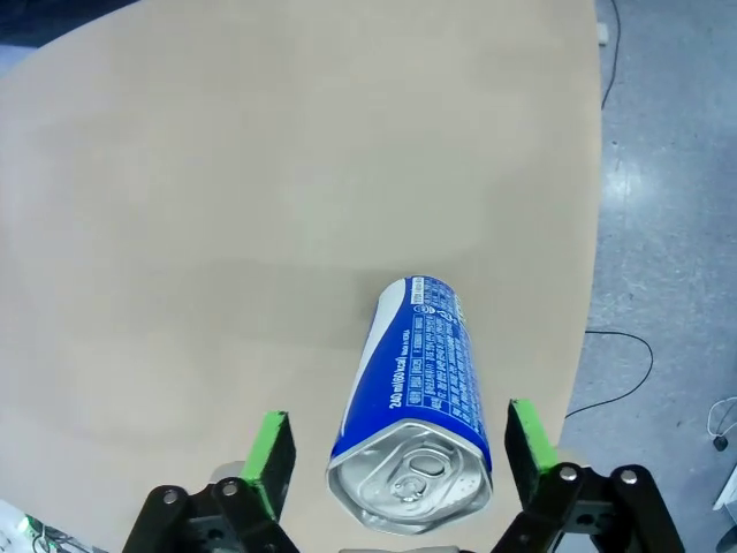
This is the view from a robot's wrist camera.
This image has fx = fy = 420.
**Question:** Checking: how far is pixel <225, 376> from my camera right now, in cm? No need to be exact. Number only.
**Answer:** 28

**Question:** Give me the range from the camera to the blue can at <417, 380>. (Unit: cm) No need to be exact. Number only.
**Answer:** 13

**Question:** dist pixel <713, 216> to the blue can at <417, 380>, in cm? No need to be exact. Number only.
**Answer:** 139

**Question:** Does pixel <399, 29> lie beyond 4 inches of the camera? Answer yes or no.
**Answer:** yes

